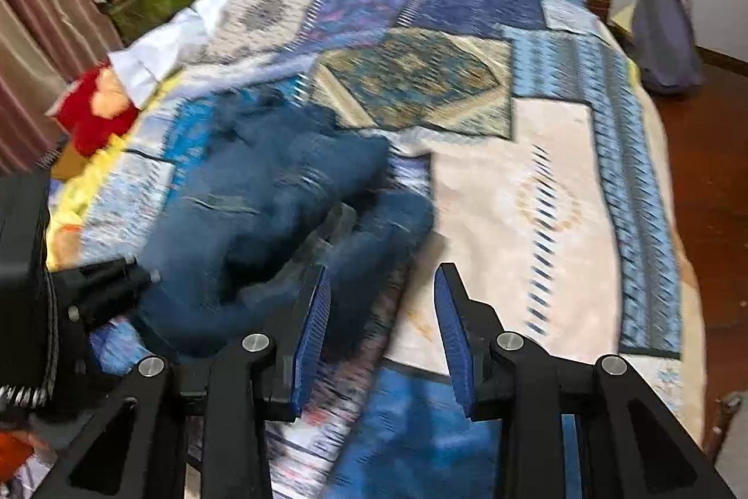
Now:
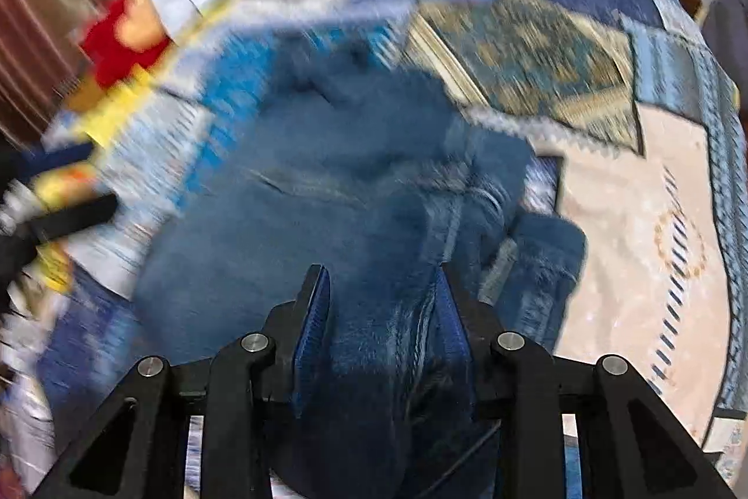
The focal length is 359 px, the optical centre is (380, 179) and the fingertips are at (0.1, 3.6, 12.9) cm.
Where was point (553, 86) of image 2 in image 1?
[425, 99]
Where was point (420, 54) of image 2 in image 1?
[322, 94]
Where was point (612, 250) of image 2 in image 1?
[480, 218]
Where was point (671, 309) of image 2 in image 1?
[541, 258]
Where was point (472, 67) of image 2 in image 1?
[361, 97]
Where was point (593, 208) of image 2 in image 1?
[460, 188]
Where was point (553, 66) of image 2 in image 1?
[426, 83]
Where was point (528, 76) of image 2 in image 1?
[404, 95]
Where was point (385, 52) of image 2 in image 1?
[296, 96]
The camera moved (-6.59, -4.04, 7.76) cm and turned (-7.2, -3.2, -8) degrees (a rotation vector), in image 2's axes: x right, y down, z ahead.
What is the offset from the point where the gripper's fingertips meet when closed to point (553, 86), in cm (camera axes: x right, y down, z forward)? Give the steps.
Match in image 1: (425, 99)
Lens distortion: too large to triangulate
Depth by eye ≈ 27.3 cm
Right of the camera ≈ 14.7 cm
Down from the camera ≈ -8.0 cm
Offset = (right, down, depth) − fingertips = (14.7, -8.0, 27.3) − (0.1, 3.6, 12.9) = (14.6, -11.6, 14.4) cm
Between the fingers? no
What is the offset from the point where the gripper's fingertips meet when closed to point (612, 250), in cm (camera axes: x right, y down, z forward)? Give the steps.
Match in image 1: (480, 218)
Lens distortion: too large to triangulate
Depth by eye ≈ 20.4 cm
Right of the camera ≈ 15.8 cm
Down from the camera ≈ 4.8 cm
Offset = (right, down, depth) − fingertips = (15.8, 4.8, 20.4) − (0.1, 3.6, 12.9) = (15.7, 1.2, 7.5) cm
Between the fingers? no
